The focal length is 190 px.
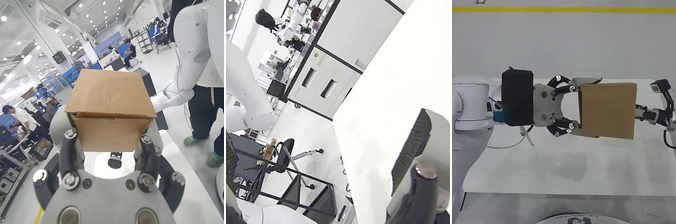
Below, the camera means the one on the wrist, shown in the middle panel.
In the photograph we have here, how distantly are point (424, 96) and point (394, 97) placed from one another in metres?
0.111

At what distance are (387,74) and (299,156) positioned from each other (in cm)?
220.7

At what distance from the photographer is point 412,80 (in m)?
0.524

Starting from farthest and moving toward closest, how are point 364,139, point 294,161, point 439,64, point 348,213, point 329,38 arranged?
point 294,161, point 348,213, point 329,38, point 364,139, point 439,64

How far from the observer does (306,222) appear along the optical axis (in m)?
0.507

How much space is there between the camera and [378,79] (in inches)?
26.81

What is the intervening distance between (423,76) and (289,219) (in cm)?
50.4

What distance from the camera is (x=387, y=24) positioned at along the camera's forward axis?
3.152 feet

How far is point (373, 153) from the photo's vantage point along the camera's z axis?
20.63 inches

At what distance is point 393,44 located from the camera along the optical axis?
694mm

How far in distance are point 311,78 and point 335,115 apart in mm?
329

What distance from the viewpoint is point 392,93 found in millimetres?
574

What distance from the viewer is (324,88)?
112.6 centimetres

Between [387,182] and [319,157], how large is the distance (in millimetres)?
2187

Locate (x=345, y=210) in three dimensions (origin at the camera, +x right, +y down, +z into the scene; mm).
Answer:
(50, 812, 1534)

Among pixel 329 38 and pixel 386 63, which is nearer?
pixel 386 63

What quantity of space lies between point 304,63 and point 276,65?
5.605 meters

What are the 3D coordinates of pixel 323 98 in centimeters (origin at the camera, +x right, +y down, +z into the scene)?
(-10.1, -8.3, 116.0)

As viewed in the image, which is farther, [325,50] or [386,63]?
[325,50]

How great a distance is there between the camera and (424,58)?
1.703 feet

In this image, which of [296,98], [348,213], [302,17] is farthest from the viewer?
[302,17]

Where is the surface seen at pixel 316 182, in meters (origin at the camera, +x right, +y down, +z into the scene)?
(-0.276, 0.832, 2.212)

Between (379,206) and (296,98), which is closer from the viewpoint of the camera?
(379,206)
